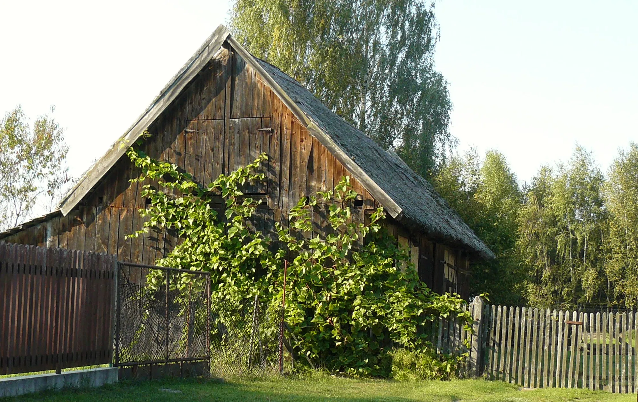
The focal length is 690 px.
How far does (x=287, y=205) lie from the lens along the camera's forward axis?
14.7m

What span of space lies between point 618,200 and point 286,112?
3673 centimetres

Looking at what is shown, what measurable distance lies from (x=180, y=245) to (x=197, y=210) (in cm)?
86

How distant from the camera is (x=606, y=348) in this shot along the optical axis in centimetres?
1268

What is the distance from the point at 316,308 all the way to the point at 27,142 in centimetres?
2462

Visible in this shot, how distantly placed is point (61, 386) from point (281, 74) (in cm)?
1196

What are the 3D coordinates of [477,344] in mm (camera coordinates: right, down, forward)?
(2985, 2699, 12930)

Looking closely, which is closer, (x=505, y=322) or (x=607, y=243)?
(x=505, y=322)

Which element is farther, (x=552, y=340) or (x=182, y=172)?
(x=182, y=172)

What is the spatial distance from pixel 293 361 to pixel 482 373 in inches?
143

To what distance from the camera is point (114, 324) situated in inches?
397

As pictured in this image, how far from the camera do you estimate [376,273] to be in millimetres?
13508

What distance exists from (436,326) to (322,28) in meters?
22.2

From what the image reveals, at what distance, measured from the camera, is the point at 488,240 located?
28.9 m

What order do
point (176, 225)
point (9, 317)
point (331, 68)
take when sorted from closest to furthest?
point (9, 317), point (176, 225), point (331, 68)

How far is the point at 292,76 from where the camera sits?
107 feet

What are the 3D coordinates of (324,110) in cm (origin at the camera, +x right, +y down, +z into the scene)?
(15, -256, 1952)

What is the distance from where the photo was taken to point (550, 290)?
48125 millimetres

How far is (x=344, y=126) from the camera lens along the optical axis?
66.7 ft

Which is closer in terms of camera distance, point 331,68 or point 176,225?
point 176,225

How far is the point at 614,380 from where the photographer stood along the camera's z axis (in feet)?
40.7

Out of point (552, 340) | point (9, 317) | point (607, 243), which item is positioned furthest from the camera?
point (607, 243)

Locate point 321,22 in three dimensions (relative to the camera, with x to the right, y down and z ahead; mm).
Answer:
(128, -8383, 32312)
